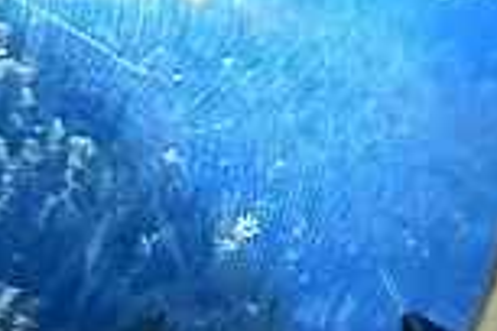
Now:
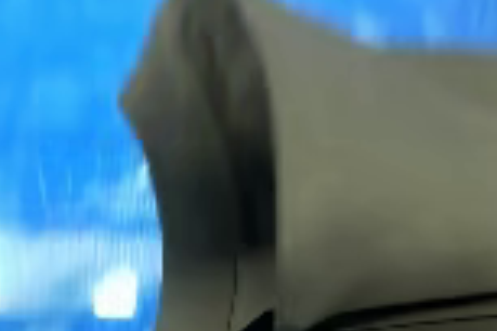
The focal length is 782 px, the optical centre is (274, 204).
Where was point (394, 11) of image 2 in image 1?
out of view
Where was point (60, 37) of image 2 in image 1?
out of view
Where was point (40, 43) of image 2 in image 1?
out of view
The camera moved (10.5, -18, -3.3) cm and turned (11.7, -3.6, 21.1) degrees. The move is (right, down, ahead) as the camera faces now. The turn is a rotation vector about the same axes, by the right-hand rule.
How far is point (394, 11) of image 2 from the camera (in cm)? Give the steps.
In image 1: out of view, so can't triangulate
Depth ≈ 25.5 cm
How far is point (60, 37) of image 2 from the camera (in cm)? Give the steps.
In image 1: out of view, so can't triangulate
Depth ≈ 23.6 cm
